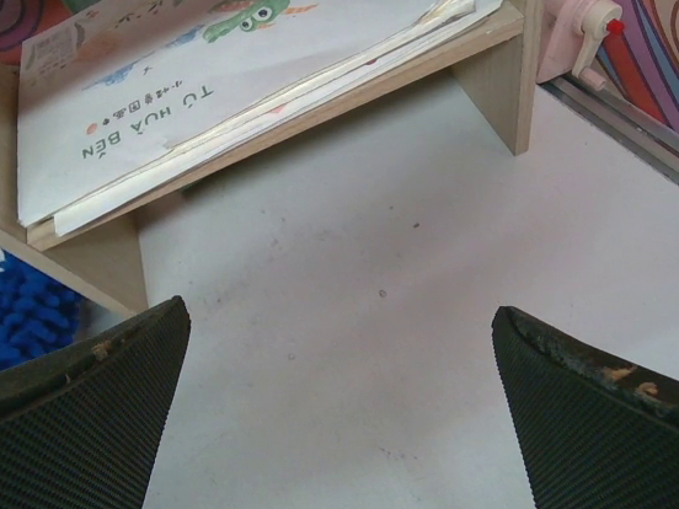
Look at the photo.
I want to know how far the point at (x=579, y=322) is from the camera. Measure in meters.
Answer: 0.303 m
Which has the lower depth value, the point at (x=631, y=309) or the point at (x=678, y=487)?
Answer: The point at (x=678, y=487)
Distance of the point at (x=445, y=472) from the lens (meters)?
Answer: 0.281 m
I want to know how far the point at (x=522, y=301) is from the camera. Measure in meters.
Answer: 0.318 m
Estimate the distance from the camera to the point at (x=277, y=395). Measure in meters.
Answer: 0.329 m
What depth does the camera see the point at (x=274, y=108) at (meters)?
Answer: 0.269 m
What's the spatial distance between the point at (x=678, y=487) and the point at (x=522, y=301) (meters)?
Answer: 0.261 m
